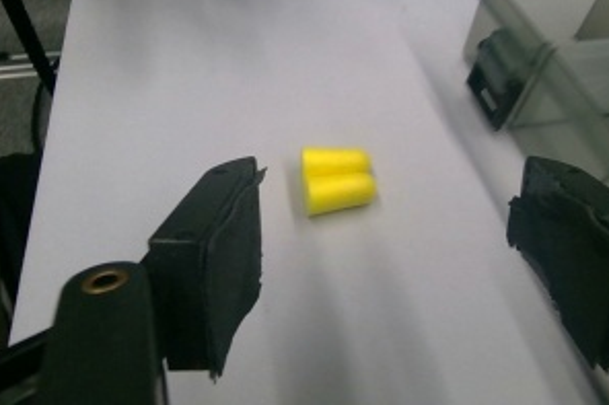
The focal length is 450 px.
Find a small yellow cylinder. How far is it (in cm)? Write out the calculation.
Location: (344, 192)
Edges: (305, 197), (375, 189)
Size in pixels = sqrt((375 - 305)**2 + (197 - 189)**2) = 70 px
Actual size ~ 2.4 cm
Depth = focal length * actual size / size in pixels = 450 * 2.4 / 70 = 15.4 cm
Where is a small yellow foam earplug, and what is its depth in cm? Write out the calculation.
Location: (334, 167)
Edges: (303, 181), (373, 181)
Size in pixels = 373 - 303 = 70 px
Actual size ~ 2.4 cm
Depth = focal length * actual size / size in pixels = 450 * 2.4 / 70 = 15.4 cm
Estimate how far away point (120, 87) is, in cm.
18.3
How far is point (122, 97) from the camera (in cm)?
18.0
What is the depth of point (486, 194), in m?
0.164
